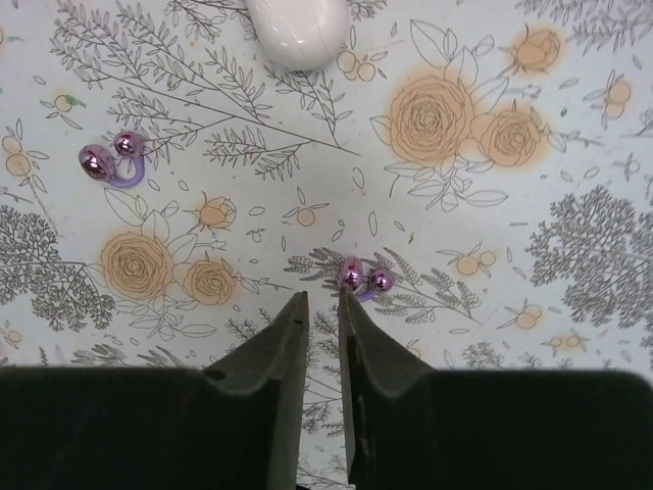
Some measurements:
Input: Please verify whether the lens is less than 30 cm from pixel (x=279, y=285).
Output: yes
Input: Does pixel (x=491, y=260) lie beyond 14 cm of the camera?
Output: yes
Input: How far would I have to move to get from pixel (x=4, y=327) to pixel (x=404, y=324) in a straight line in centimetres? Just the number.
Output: 23.3
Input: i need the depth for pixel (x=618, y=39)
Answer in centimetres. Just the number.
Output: 18.1
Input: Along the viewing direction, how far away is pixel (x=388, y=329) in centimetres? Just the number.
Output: 22.6
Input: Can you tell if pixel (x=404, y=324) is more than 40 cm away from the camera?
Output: no
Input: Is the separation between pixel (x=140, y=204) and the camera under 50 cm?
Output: yes
